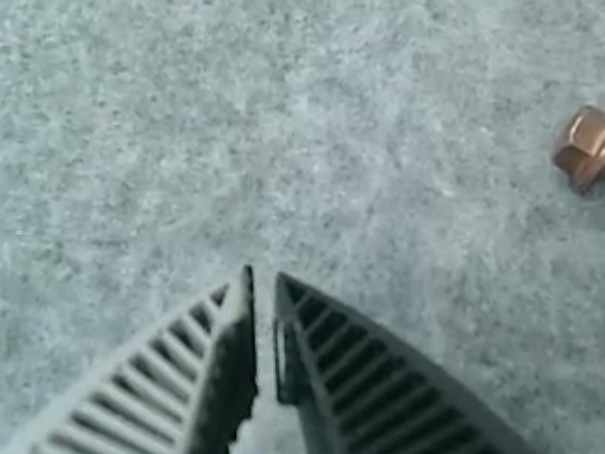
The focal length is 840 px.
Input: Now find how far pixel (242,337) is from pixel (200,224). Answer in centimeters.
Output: ~5.9 cm
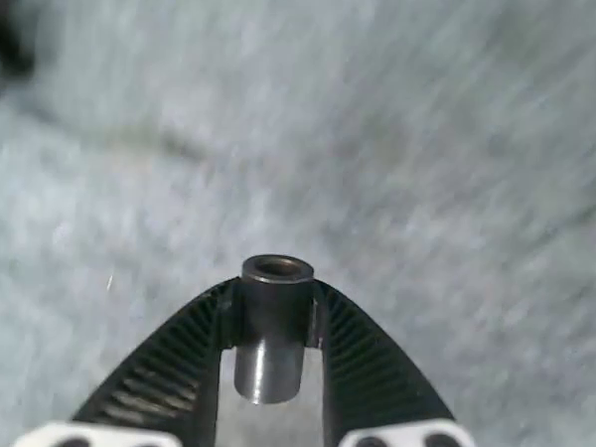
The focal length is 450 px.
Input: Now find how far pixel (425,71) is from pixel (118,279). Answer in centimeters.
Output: ~12.6 cm
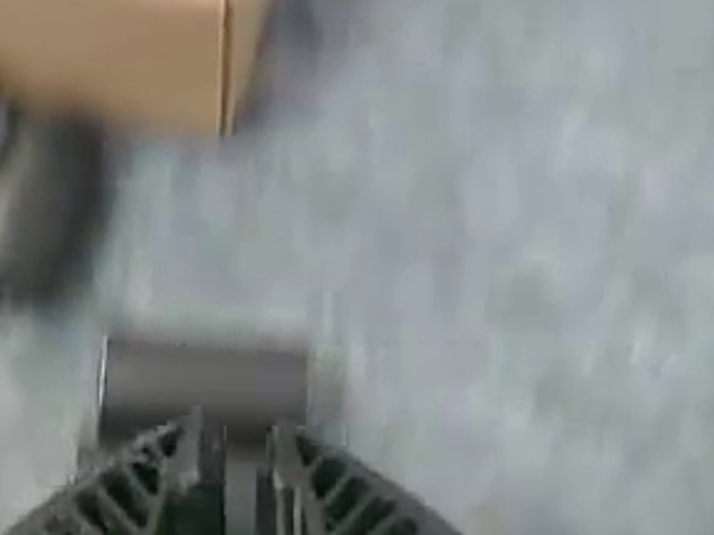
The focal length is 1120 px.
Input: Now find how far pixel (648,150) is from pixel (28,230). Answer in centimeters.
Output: ~12.6 cm
